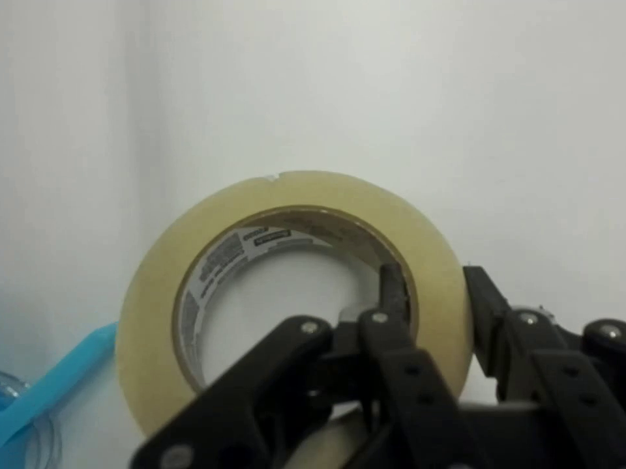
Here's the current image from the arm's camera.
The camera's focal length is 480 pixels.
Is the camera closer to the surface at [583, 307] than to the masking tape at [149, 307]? No.
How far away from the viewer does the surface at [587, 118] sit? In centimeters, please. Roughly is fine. Approximately 20cm.
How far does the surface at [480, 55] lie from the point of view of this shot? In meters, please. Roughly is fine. It's 0.20m away.
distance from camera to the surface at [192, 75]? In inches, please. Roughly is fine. 8in, roughly.
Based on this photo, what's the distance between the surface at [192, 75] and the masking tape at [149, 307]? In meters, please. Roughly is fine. Straight line: 0.10m.
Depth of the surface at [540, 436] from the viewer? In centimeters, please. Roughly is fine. I'd say 9cm.
